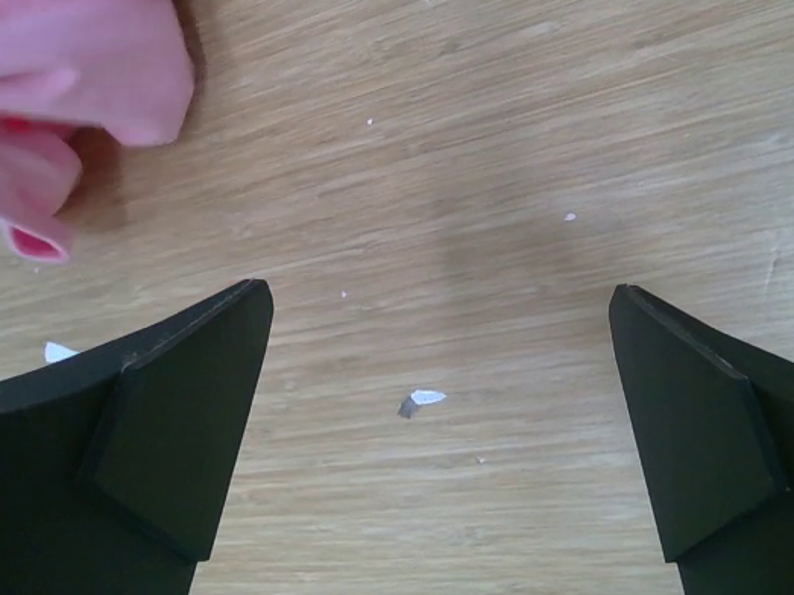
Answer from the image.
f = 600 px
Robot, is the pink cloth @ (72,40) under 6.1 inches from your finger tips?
no
